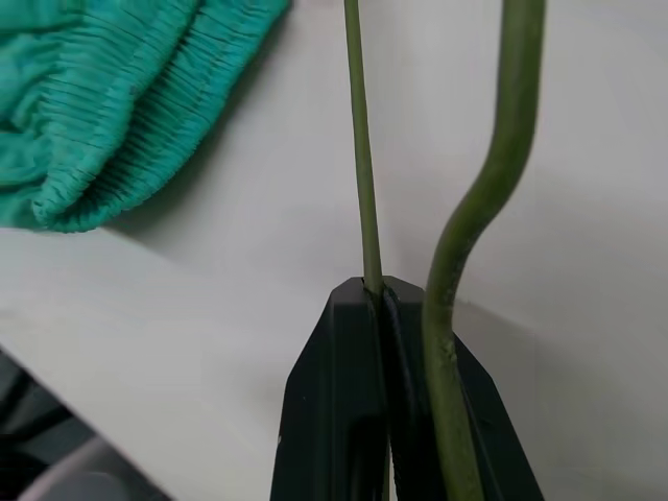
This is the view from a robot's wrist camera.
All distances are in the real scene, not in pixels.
Work out how far pixel (160, 31) is from pixel (364, 206). Roughly is fine. Don't use digits. Answer: Nine centimetres.
Which one is less deep in the scene, pixel (364, 206) or pixel (55, 89)? Answer: Pixel (364, 206).
How far off is pixel (519, 114) from whoever took this picture? Roughly is fine. Don't use digits. Answer: Five centimetres.
Please determine how far apart pixel (653, 259) and pixel (390, 282) are. Roughly is fine. Don't use digits. Answer: Six centimetres.
From this vantage point, how far off is pixel (160, 31)? Roughly is fine. Don't use digits. Answer: Twelve centimetres.
For pixel (526, 121) and pixel (390, 282), whose distance to the camera is larger? Answer: Pixel (390, 282).
What's the depth to pixel (653, 259)? Roughly is fine. Don't use digits. Answer: Nine centimetres.
how far is pixel (55, 89) from pixel (519, 114) in real life
Roughly is fine. Don't use digits. Answer: Thirteen centimetres.
